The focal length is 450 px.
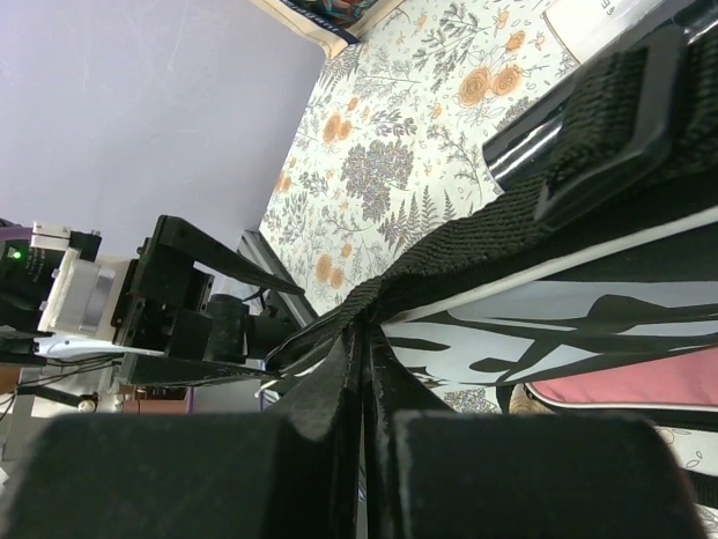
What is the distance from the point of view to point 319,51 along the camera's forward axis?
2.579 ft

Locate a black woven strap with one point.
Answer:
(500, 224)

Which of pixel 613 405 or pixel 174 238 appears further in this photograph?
pixel 174 238

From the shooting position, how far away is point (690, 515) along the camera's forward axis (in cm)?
2.9

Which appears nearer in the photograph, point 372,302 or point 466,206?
point 372,302

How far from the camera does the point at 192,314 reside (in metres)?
0.371

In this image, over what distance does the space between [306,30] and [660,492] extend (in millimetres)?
762

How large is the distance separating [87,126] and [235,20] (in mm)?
282

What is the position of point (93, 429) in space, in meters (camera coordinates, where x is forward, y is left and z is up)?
(0.033, 0.020, -0.012)

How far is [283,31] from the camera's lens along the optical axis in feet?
2.458

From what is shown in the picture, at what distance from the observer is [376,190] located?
568 millimetres

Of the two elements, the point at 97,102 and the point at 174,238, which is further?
the point at 97,102

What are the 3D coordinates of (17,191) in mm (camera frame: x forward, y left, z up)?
(701, 526, 120)

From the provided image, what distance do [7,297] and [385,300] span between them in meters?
0.287

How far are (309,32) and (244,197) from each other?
31.3cm

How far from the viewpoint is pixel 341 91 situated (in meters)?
0.688

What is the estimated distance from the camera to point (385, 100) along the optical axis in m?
0.588

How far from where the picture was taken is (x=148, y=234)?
81.5 centimetres
